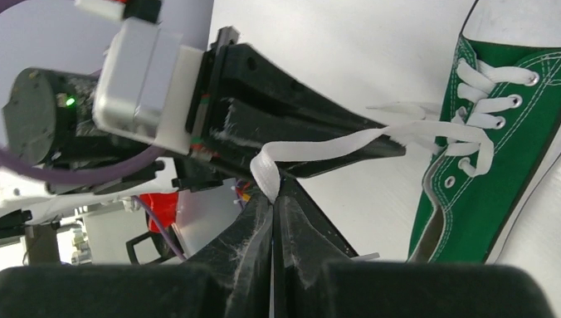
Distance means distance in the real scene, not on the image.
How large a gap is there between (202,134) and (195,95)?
0.024 m

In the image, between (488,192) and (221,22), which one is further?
(221,22)

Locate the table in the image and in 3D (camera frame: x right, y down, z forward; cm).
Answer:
[338, 207], at (7.6, 6.4, 47.1)

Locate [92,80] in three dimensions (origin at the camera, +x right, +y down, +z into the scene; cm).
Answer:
(-11.4, -4.7, 21.4)

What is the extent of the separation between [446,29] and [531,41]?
0.094 meters

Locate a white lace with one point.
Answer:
(330,147)

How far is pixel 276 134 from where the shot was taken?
0.205 meters

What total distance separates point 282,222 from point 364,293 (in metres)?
0.074

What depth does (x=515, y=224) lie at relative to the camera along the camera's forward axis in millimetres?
290

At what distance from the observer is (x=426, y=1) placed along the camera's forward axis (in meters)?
0.322

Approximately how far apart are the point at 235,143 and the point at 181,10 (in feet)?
1.991

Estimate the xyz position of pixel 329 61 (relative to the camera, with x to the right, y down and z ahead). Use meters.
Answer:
(0.060, -0.121, 0.439)

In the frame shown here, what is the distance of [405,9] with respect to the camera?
1.116 feet

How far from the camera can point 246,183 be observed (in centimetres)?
65.0

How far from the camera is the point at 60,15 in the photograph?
60.1cm

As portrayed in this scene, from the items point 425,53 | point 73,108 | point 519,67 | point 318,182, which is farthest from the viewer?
point 318,182

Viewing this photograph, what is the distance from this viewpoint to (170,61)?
0.151 meters

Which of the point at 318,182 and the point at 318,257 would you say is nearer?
the point at 318,257

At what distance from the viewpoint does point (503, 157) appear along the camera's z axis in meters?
0.255
